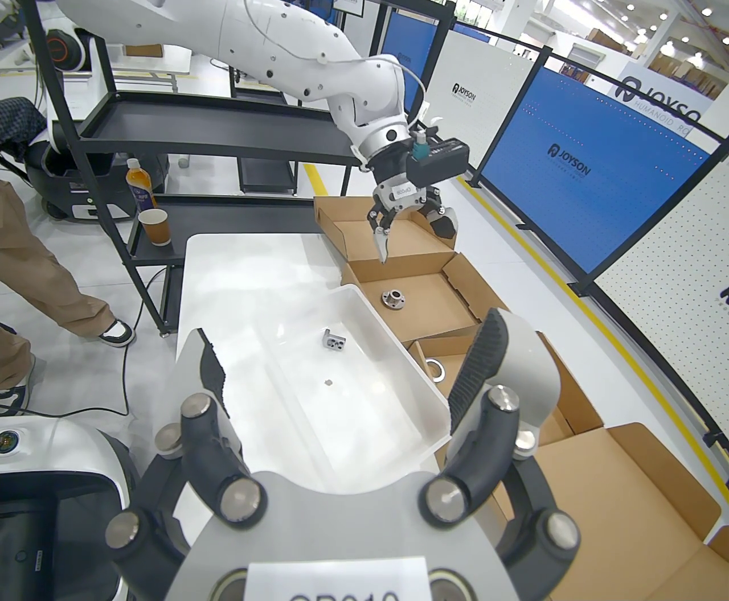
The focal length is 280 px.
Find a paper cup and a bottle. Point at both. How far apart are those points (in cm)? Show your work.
Paper cup: at (155, 222), depth ~ 76.9 cm
Bottle: at (138, 178), depth ~ 77.5 cm
Difference across the image ~ 15.1 cm
Depth difference = 77.5 - 76.9 = 0.6 cm
Total distance = sqrt(difference across the image**2 + depth difference**2) = sqrt(15.1**2 + 0.6**2) = 15.1 cm
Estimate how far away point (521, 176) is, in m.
1.97
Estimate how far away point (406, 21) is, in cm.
273.7
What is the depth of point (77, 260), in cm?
118.8
